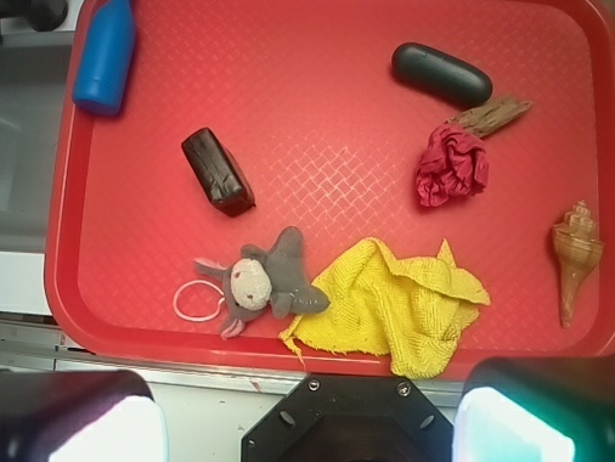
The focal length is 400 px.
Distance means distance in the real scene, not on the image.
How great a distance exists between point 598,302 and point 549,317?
0.131ft

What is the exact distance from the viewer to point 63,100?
309 millimetres

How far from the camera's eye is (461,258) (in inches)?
11.42

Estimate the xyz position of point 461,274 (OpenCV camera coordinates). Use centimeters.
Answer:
(10.5, 2.9, 27.4)

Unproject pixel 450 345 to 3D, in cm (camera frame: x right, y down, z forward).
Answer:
(9.4, 7.5, 26.1)

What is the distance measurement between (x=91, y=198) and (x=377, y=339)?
231mm

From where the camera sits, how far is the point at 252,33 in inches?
12.31

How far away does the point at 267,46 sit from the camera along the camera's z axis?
311 millimetres

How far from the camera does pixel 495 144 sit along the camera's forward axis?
0.992 feet

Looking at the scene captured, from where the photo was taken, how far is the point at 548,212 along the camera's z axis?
0.297 metres

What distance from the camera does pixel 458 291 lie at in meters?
0.270

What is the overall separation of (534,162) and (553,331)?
0.126 metres

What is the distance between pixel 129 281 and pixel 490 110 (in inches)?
11.34

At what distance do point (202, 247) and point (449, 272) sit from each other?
0.568 feet

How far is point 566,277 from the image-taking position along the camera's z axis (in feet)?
0.921

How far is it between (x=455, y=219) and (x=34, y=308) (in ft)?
1.047

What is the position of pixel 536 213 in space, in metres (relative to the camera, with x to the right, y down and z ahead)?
(0.170, -0.013, 0.296)

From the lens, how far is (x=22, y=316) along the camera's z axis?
0.928 feet
